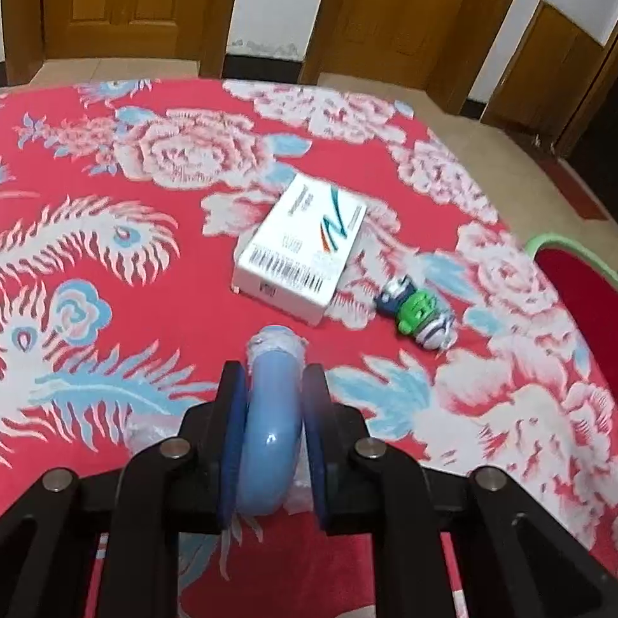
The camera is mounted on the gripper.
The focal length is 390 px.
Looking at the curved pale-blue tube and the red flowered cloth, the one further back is the red flowered cloth.
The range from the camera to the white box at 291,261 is 19.5 centimeters.
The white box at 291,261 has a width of 4.9 centimeters.
